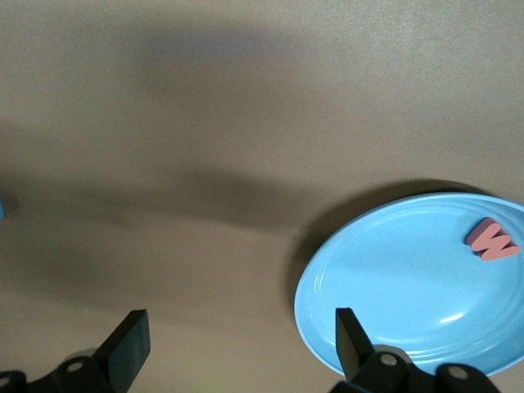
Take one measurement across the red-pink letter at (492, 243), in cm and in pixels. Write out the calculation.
Real size ≈ 2.2 cm
Edges: (480, 255), (504, 232)
Size in pixels = sqrt((504 - 480)^2 + (255 - 232)^2) = 33 px
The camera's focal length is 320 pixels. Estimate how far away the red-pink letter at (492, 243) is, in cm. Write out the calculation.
Distance from the camera = focal length * real size / size in pixels = 320 * 2.2 / 33 = 21.3 cm
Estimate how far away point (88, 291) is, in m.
0.288
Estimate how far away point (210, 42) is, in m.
0.187
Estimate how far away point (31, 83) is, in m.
0.206
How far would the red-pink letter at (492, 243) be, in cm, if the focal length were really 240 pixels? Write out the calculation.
Distance from the camera = focal length * real size / size in pixels = 240 * 2.2 / 33 = 16.0 cm
